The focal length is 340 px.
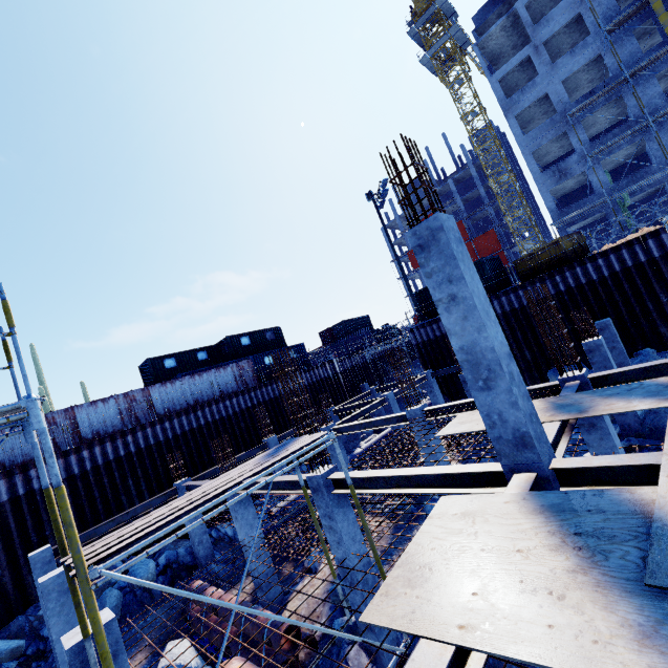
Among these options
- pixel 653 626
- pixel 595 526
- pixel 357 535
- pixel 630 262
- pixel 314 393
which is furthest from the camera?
pixel 314 393

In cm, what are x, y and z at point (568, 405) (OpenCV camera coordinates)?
(488, 149, 698)

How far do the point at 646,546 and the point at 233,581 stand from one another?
52.5 feet

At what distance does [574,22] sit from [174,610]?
4978cm

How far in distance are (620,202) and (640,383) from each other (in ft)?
100

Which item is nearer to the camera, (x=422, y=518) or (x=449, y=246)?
(x=449, y=246)

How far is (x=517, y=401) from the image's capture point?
4917 millimetres

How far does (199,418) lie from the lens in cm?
2107

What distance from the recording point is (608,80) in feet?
90.4

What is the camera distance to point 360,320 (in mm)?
50137

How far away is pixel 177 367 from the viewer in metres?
28.5

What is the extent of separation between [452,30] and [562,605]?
59875 mm

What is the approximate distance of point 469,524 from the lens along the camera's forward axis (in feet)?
13.8

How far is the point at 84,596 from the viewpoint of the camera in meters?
3.53

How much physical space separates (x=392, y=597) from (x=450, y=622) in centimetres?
71

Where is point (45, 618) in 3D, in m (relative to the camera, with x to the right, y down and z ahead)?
(-9.56, 9.43, 11.08)

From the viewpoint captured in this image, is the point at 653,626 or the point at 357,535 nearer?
the point at 653,626

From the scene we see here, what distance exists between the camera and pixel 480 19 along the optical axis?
130ft

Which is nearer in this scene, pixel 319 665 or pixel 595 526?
pixel 595 526

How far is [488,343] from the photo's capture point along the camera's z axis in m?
5.04

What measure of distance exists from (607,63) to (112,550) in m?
42.1

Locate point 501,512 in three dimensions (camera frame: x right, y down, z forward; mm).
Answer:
(2108, 2245, 4217)

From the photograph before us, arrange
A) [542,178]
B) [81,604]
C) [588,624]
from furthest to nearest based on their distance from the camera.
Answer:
1. [542,178]
2. [81,604]
3. [588,624]
